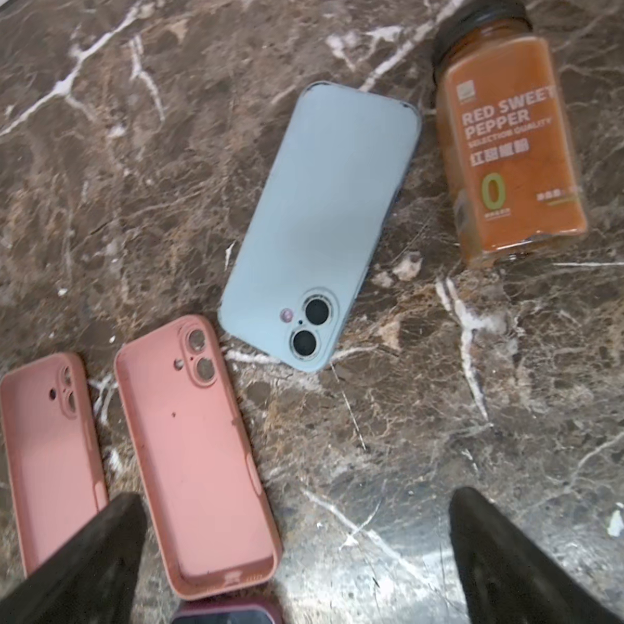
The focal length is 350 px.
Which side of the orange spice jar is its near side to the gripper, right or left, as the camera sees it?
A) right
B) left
B)
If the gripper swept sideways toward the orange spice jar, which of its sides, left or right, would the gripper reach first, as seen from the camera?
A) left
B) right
A)
